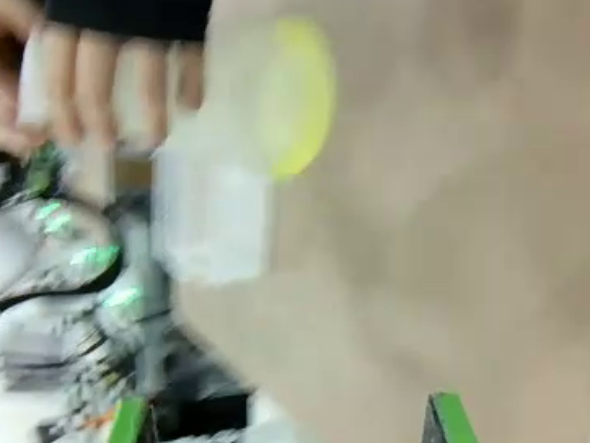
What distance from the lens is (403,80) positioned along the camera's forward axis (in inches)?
18.41

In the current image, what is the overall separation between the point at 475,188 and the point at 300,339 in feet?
0.970

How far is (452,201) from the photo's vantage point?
42.2cm

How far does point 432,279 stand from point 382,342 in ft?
0.291

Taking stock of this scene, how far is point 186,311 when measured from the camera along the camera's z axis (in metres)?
0.969

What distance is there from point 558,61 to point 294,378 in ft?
1.469

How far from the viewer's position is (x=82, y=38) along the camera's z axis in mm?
285

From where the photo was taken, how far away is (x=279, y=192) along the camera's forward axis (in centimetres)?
66.3

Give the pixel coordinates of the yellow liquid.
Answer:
(297,98)

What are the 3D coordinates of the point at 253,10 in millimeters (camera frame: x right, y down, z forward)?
(-50, -266, 709)

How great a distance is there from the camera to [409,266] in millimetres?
468

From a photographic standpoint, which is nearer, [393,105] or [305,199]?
[393,105]

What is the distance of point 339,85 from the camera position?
1.799 ft

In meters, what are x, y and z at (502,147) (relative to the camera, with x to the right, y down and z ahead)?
(0.140, -0.051, 0.378)

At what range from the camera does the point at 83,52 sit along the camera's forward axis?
287 mm

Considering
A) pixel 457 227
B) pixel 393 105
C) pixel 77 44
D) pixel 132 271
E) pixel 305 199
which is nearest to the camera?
pixel 77 44

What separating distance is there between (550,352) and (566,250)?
2.60 inches

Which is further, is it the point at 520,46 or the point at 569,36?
the point at 520,46
